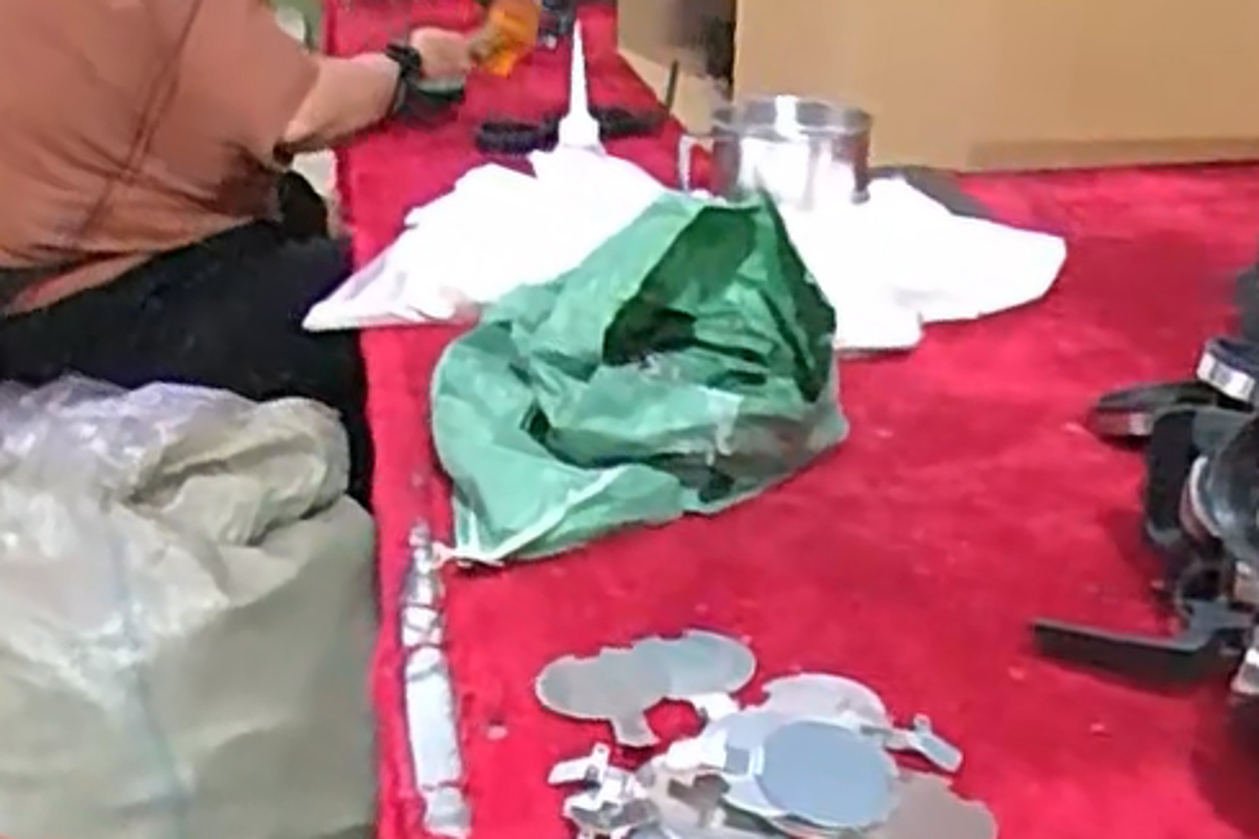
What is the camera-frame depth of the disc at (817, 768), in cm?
57.9
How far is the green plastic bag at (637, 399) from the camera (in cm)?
81.2
